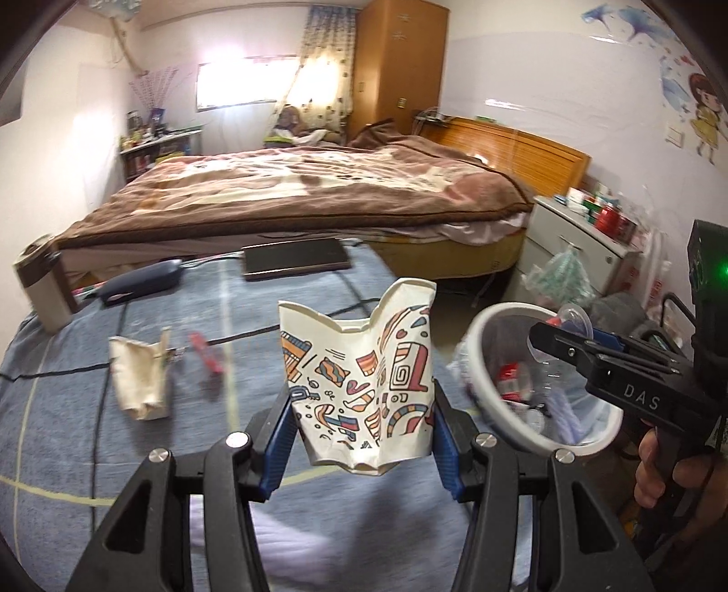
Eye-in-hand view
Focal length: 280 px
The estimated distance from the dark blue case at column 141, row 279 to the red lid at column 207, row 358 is 19.6 cm.
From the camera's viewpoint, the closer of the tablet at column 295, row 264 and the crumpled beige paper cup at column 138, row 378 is the crumpled beige paper cup.
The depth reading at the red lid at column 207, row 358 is 22.9 cm.
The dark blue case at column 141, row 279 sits 29.8 cm from the camera.
